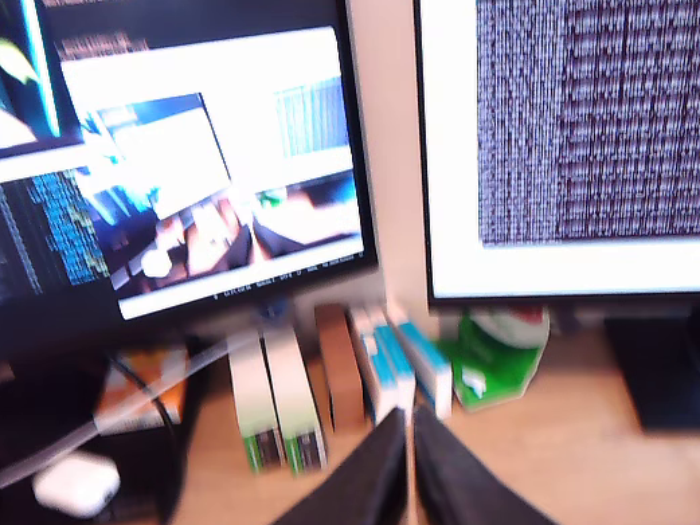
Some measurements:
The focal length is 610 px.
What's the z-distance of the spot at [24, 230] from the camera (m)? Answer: Depth: 0.445 m.
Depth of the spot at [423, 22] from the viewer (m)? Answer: Looks like 0.433 m.
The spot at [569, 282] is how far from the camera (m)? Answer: Looks like 0.492 m.
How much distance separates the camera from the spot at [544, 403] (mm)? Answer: It's 557 mm away.
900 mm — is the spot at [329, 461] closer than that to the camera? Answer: yes
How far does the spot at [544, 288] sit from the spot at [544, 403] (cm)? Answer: About 12.9 cm, straight-line.
